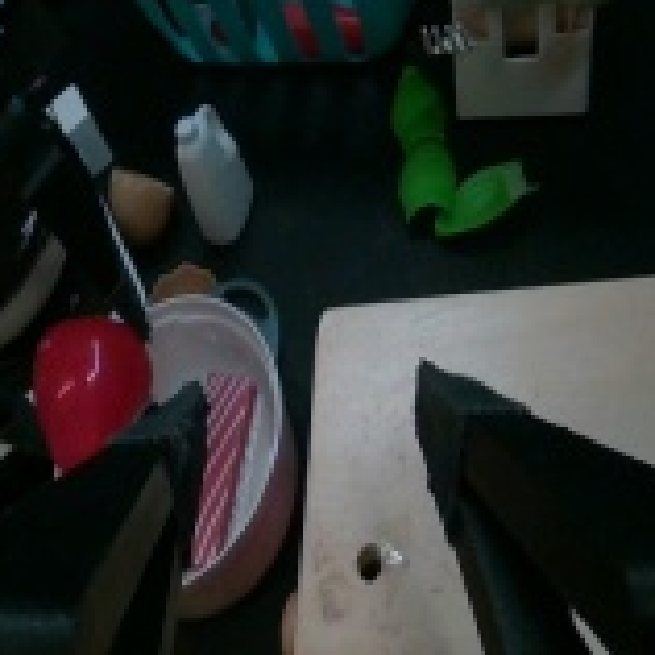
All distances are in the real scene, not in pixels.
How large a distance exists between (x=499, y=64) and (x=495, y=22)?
27 mm

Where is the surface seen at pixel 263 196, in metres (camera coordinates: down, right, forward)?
(-0.066, -0.044, 0.439)

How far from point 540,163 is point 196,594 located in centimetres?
26.8

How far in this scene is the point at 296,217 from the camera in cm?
42.3

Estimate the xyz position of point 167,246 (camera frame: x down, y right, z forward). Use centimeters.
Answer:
(-4.1, -11.0, 44.0)

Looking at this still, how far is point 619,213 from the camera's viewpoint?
367 mm

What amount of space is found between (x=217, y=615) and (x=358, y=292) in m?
0.156

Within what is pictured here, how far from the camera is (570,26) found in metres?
0.355

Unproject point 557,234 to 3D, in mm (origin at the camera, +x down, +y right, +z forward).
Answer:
(-39, 127, 371)

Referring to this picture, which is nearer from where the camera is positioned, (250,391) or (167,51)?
(250,391)

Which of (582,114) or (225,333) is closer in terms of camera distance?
(225,333)

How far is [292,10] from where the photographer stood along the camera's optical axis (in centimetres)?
42.6

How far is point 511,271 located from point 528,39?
0.318ft

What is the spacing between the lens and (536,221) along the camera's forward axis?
37.8cm

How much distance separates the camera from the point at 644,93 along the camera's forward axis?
1.309 feet

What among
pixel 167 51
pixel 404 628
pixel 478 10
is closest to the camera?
pixel 404 628

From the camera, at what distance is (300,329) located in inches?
15.09

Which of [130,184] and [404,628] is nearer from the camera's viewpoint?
[404,628]

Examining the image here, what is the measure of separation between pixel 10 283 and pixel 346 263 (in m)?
0.195

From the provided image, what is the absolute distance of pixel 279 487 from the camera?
0.981 ft

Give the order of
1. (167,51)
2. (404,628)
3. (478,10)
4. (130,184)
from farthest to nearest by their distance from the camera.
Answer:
1. (167,51)
2. (130,184)
3. (478,10)
4. (404,628)

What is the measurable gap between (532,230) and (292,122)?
0.180 m

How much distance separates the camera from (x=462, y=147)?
41.4 cm
